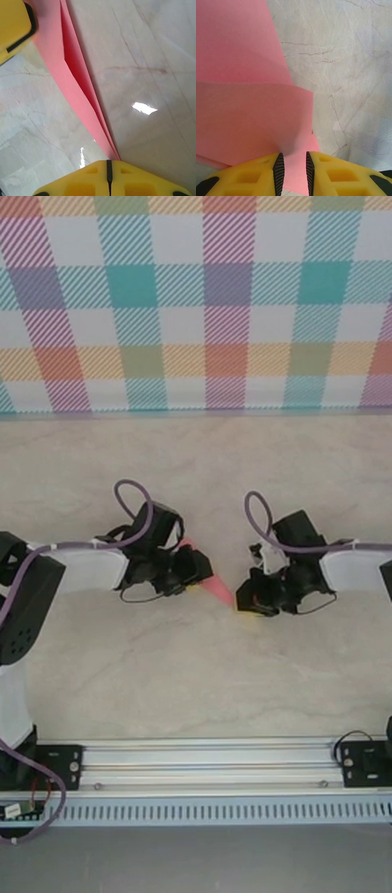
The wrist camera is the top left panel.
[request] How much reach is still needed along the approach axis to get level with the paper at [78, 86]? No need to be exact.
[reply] 2 centimeters more.
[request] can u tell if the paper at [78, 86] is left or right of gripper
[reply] For the paper at [78, 86], it's left.
